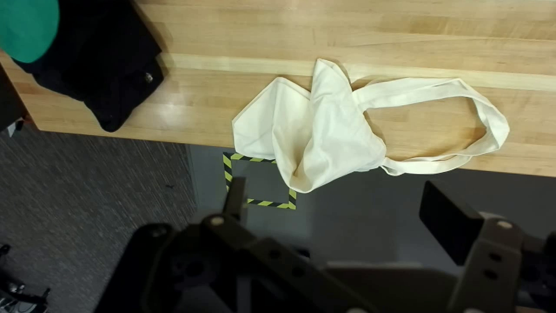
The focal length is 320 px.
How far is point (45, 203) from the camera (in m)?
2.710
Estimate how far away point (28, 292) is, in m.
3.926
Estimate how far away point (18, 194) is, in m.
2.673
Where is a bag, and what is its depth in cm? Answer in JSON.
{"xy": [336, 131], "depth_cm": 54.1}
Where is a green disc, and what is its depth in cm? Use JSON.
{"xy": [28, 28], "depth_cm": 39.7}
